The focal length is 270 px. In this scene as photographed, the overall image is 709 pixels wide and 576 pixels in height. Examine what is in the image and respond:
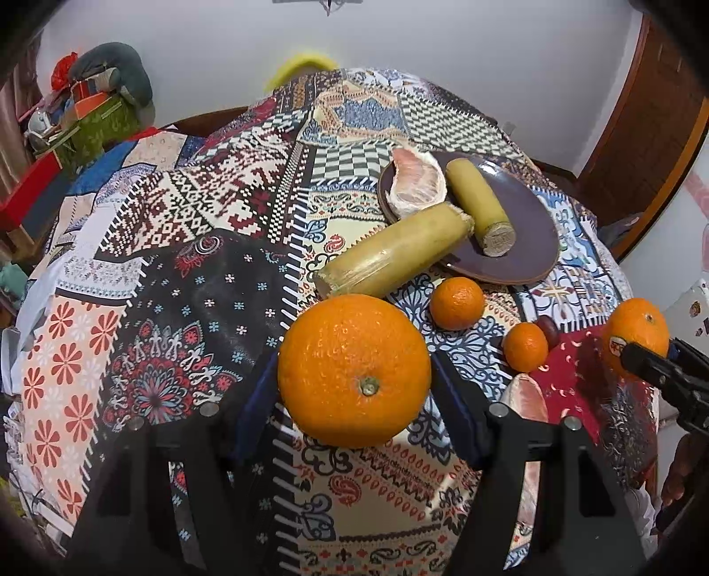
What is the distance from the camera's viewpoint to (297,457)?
0.371 feet

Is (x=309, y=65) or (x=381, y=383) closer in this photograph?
(x=381, y=383)

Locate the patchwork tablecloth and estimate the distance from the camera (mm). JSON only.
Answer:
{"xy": [186, 283], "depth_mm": 153}

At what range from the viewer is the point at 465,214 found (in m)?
0.174

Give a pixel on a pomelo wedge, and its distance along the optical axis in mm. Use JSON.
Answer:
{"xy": [414, 184], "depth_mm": 233}

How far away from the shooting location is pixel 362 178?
0.250 m

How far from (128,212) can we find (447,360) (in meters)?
0.328

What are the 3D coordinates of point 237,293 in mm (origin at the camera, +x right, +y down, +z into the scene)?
(-73, 4, 159)

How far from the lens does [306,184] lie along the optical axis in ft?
0.803

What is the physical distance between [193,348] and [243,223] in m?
0.100

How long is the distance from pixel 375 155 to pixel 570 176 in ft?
7.798

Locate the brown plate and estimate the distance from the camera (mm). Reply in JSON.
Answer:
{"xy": [527, 248], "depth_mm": 221}

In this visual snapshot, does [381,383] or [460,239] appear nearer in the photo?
[381,383]

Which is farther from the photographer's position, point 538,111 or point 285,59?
point 538,111

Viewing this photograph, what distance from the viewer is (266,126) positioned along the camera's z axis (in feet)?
1.241

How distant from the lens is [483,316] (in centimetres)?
18.1

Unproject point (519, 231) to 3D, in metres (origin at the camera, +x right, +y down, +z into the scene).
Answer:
(0.167, -0.056, 0.238)

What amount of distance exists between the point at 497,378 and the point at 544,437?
103 millimetres

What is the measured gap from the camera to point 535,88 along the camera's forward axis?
1.067 m

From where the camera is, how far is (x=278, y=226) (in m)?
0.206
